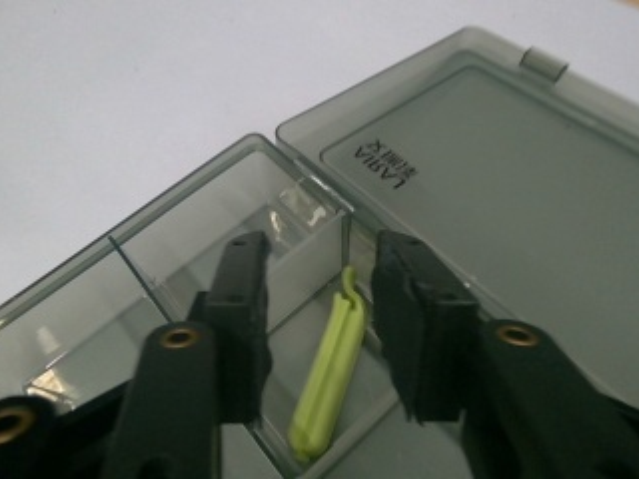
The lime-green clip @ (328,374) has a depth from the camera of 150 mm.
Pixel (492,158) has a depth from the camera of 196 mm.
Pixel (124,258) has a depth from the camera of 137 mm.
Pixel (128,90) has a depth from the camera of 238 mm.
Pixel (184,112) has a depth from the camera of 227 mm.
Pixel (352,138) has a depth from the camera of 189 mm.
